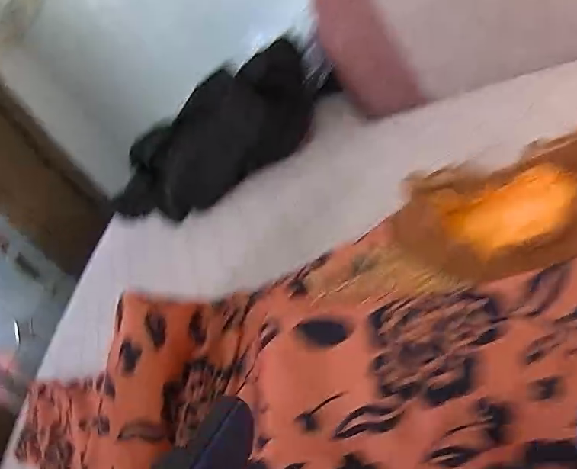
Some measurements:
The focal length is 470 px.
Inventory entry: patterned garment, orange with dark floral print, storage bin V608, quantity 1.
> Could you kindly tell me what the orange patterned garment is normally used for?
Wearing as clothing
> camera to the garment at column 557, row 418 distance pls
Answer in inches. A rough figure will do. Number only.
6
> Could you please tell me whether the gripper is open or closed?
It can't be determined, as only one dark tip is visible at the bottom edge.
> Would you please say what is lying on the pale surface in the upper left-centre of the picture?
A crumpled black bundle, apparently fabric
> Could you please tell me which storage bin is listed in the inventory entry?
V608
